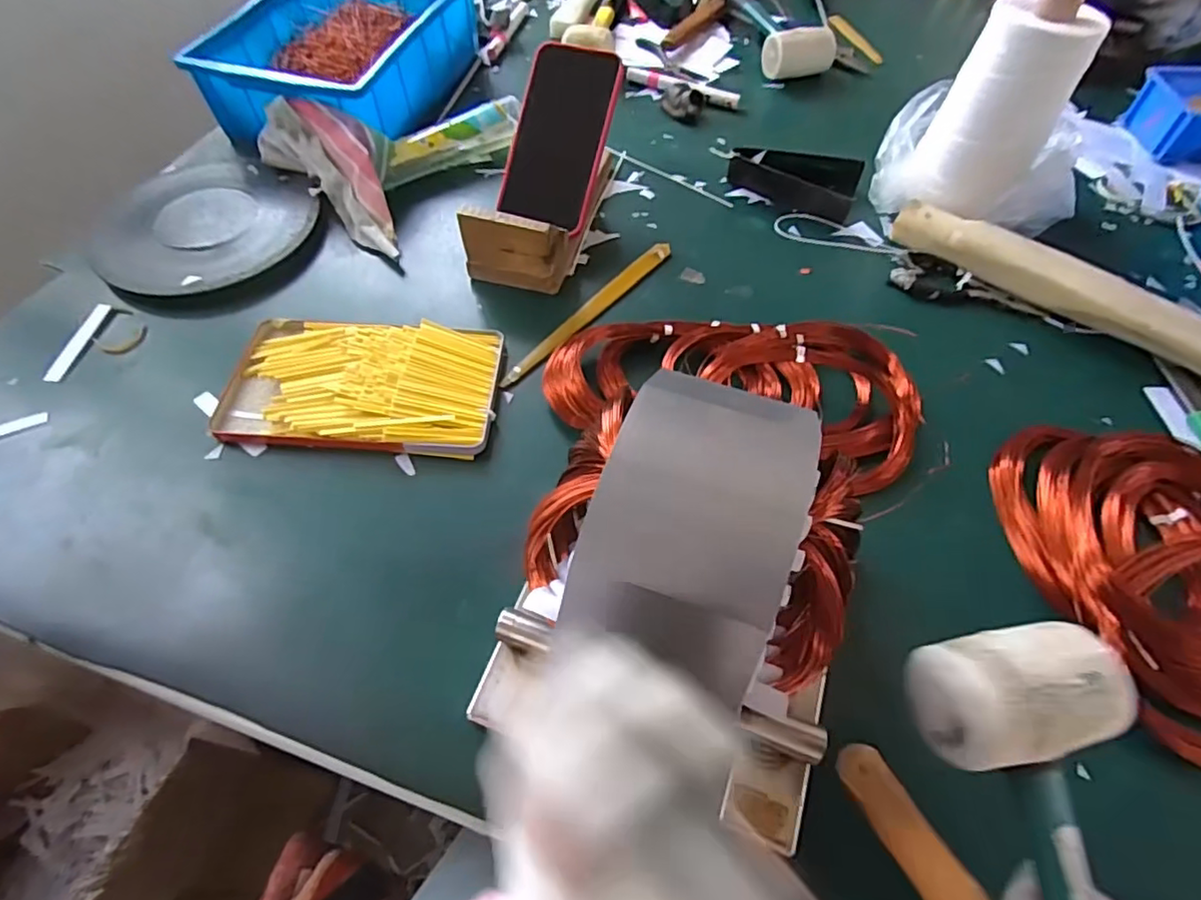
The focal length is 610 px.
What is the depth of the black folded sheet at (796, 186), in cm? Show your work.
Opposite edges: (728, 162), (856, 191)
Real span across the view ≈ 13.1 cm
Span in pixels = sqrt((856 - 728)^2 + (191 - 162)^2) = 131 px
Distance = focal length * real span / span in pixels = 610 * 13.1 / 131 = 61.0 cm
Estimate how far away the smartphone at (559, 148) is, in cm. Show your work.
Opposite edges: (583, 48), (538, 221)
Real span across the view ≈ 16.0 cm
Span in pixels = sqrt((583 - 538)^2 + (221 - 48)^2) = 179 px
Distance = focal length * real span / span in pixels = 610 * 16.0 / 179 = 54.5 cm
